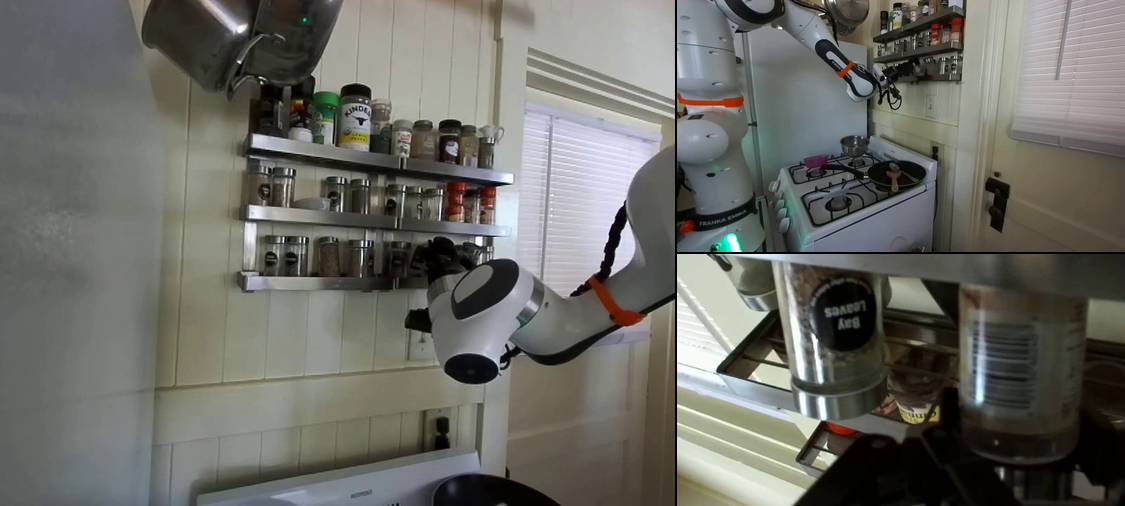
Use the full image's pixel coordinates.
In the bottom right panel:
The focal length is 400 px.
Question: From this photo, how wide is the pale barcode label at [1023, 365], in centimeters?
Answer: 2.1 cm

